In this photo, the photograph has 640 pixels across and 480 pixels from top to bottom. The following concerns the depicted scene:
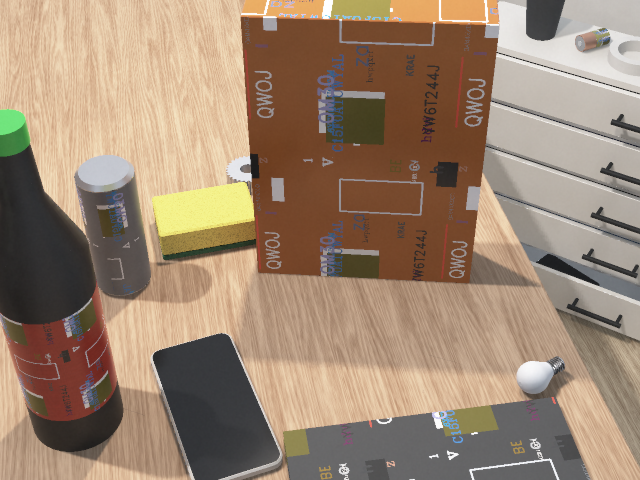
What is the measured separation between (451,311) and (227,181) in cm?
29.6

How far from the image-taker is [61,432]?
821 mm

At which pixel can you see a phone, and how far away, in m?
[215,410], 0.858 m

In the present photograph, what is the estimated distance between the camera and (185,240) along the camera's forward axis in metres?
1.00

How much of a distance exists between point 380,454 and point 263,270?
0.25 meters

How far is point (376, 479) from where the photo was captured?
800 millimetres

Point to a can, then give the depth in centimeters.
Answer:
(113, 224), 91.2 centimeters

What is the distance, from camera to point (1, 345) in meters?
0.93

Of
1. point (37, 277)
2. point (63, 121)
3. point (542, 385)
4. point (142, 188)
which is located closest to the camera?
point (37, 277)

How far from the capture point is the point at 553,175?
6.936ft

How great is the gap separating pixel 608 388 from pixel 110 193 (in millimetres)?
1494

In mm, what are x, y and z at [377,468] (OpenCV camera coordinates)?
(46, 181, 808)

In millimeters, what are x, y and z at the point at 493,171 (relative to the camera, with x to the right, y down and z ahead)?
(374, -148, 2194)

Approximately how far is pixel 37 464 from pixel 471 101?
1.523 feet

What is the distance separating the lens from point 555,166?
211.3 centimetres

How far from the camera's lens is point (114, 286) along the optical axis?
96.2 centimetres

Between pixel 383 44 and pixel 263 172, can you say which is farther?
pixel 263 172

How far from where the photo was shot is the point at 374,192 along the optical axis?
91.9 centimetres

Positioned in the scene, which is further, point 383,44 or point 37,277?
point 383,44
